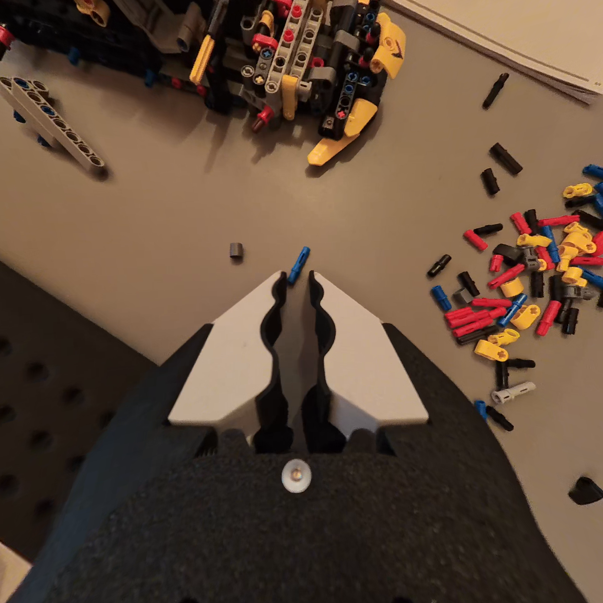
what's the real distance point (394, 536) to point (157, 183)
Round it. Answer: About 0.19 m
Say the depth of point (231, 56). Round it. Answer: About 0.15 m
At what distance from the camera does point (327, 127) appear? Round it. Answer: About 0.15 m
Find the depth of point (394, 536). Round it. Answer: About 0.04 m
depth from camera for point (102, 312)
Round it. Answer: About 0.15 m
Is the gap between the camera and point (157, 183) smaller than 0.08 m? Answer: No
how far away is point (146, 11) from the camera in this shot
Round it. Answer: About 0.14 m
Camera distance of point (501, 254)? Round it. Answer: About 0.16 m
